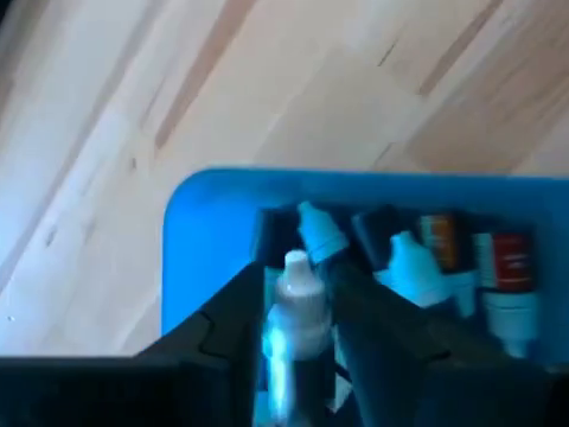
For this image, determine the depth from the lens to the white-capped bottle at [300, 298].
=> 104 mm
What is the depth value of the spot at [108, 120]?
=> 205 mm
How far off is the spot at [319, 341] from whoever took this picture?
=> 105 mm
